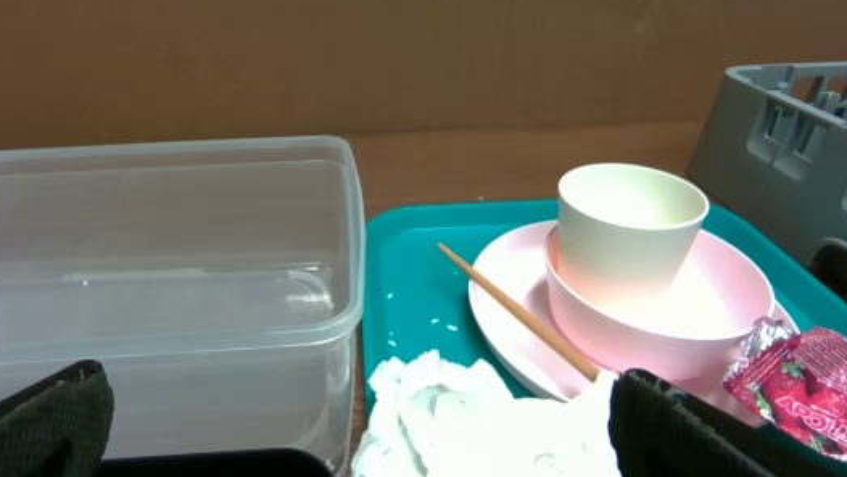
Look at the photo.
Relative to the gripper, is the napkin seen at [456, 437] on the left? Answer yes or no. No.
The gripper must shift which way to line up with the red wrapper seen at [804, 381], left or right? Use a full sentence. In this image, the red wrapper seen at [804, 381] sits on the gripper's right.
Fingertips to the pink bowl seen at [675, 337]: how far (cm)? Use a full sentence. Measured from the fingertips, the pink bowl seen at [675, 337] is 22.1cm away.
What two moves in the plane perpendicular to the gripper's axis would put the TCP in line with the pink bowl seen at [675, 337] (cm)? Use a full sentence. In the gripper frame, pointing the fingers straight at the pink bowl seen at [675, 337] calls for a shift of 15.2cm to the right and 9.7cm down.
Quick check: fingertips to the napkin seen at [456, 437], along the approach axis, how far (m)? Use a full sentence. Along where the gripper points, the separation between its tips and the napkin seen at [456, 437] is 0.096m.
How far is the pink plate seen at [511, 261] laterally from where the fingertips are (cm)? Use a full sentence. To line the gripper up with the pink plate seen at [511, 261], it needs to move 10.5cm to the right.
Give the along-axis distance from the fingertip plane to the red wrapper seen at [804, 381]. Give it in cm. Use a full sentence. The approach-axis offset between the TCP and the red wrapper seen at [804, 381] is 10.1cm.
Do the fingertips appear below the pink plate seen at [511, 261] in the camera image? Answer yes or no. Yes.
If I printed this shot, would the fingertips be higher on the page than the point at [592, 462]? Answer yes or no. Yes.
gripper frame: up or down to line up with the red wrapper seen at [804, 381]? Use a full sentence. For pointing at the red wrapper seen at [804, 381], the required vertical shift in gripper coordinates is down.
